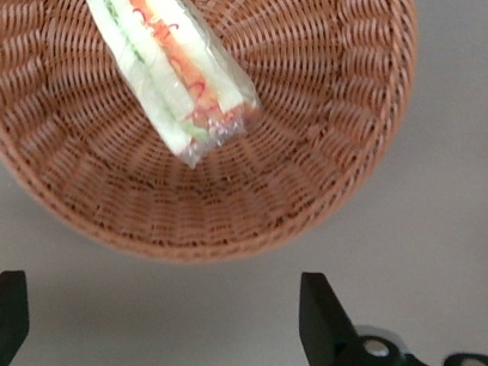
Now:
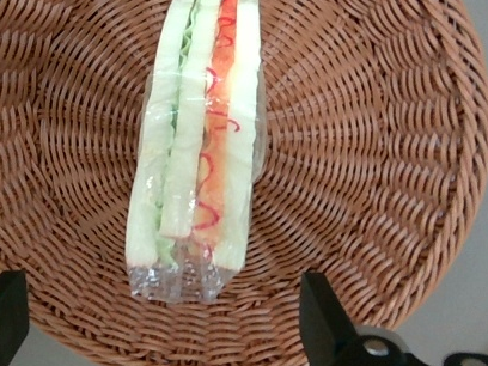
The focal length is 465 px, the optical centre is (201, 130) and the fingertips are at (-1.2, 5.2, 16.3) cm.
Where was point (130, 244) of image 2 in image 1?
[168, 142]
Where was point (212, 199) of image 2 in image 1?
[192, 76]
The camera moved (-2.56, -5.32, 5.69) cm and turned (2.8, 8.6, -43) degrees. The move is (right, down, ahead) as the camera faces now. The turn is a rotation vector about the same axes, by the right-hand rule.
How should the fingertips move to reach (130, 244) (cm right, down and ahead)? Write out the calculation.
Match in image 1: (168, 142)
Lens distortion: small
Corrected for the turn = (168, 142) rotated by (-2.8, -8.6, 43) degrees = (95, 111)
Parallax in y = 111 − 244 = -133 px
Pixels from centre = 111 − 130 = -19 px
Depth = (focal length × move down − pixels from centre × move ahead) / parallax = (465 × (-5.32) − (-19) × 5.69) / (-133) = (-2473.8 − (-108.11)) / (-133) = -2365.69 / (-133) = 17.8 cm
Right of the camera = (x − centre x) × depth / focal length = (130 − 201) × 17.8 / 465 = -2.7 cm
Down from the camera = (y − centre y) × depth / focal length = (244 − 130) × 17.8 / 465 = 4.4 cm
Offset = (right, down, depth) − fingertips = (-2.7, 4.4, 17.8) − (-1.2, 5.2, 16.3) = (-1.5, -0.8, 1.5) cm
Would closing now pinch that exact spot? maybe
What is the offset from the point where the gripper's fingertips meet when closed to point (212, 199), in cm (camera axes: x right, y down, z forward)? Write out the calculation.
Match in image 1: (192, 76)
Lens distortion: small
Corrected for the turn = (192, 76) rotated by (-2.8, -8.6, 43) degrees = (160, 80)
Parallax in y = 80 − 199 = -119 px
Pixels from centre = 80 − 130 = -50 px
Depth = (focal length × move down − pixels from centre × move ahead) / parallax = (465 × (-5.32) − (-50) × 5.69) / (-119) = (-2473.8 − (-284.5)) / (-119) = -2189.3 / (-119) = 18.4 cm
Right of the camera = (x − centre x) × depth / focal length = (212 − 201) × 18.4 / 465 = 0.4 cm
Down from the camera = (y − centre y) × depth / focal length = (199 − 130) × 18.4 / 465 = 2.7 cm
Offset = (right, down, depth) − fingertips = (0.4, 2.7, 18.4) − (-1.2, 5.2, 16.3) = (1.6, -2.5, 2.1) cm
Would closing now pinch that exact spot? no
